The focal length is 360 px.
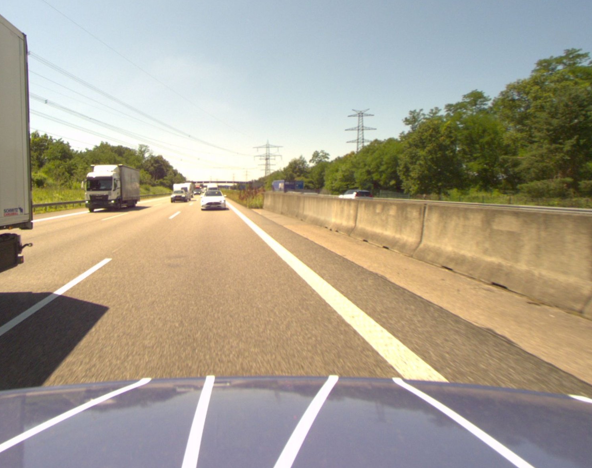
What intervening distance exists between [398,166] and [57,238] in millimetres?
68927

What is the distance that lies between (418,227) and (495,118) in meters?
78.3

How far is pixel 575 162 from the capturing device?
51984 mm

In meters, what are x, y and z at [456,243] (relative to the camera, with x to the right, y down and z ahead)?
(2.72, 0.11, 7.45)

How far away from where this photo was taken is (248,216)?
2061 centimetres

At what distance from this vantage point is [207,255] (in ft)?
29.4

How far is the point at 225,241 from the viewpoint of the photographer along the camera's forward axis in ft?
36.7

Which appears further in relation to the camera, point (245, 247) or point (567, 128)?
point (567, 128)

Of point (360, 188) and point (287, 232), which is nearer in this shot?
point (287, 232)

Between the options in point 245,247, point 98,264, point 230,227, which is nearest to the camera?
point 98,264

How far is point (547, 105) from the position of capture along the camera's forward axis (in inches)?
2469

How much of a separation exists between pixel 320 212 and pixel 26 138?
12.0 m

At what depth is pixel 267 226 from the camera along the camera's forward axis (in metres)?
15.6

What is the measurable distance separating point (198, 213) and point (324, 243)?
1434cm

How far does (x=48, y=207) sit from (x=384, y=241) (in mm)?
31606

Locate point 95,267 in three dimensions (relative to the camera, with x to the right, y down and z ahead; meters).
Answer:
(-4.40, 0.78, 7.31)

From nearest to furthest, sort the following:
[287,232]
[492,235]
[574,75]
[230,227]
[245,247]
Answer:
[492,235], [245,247], [287,232], [230,227], [574,75]

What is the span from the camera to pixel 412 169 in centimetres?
6523

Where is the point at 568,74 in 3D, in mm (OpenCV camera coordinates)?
(39664, -24408, 63882)

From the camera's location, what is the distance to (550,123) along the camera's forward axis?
51989 millimetres

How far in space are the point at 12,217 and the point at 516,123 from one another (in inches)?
2947

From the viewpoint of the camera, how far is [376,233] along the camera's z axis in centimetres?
1048

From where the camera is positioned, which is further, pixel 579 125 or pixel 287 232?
pixel 579 125
